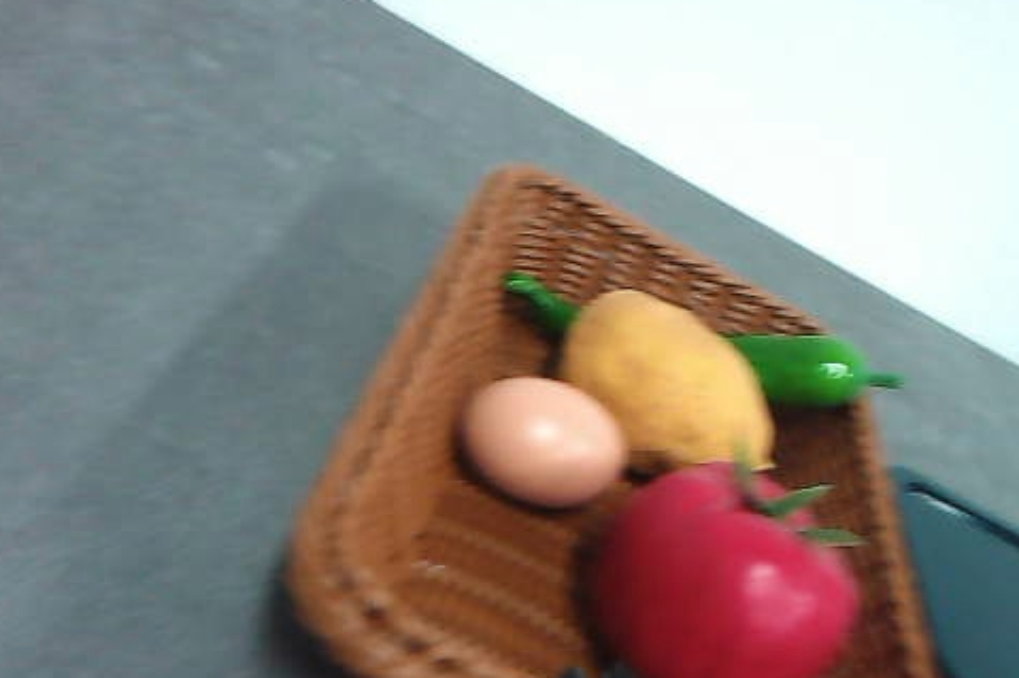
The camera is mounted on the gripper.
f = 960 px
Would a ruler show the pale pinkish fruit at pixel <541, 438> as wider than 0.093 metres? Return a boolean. false
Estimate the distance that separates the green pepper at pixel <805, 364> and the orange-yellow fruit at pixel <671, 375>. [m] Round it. Best guess: 0.09 metres.
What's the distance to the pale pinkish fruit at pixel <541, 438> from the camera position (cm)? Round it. It's 33 centimetres away.
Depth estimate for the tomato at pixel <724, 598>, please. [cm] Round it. I'd estimate 27 centimetres.
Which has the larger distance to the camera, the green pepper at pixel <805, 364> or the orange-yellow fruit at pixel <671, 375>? That's the green pepper.
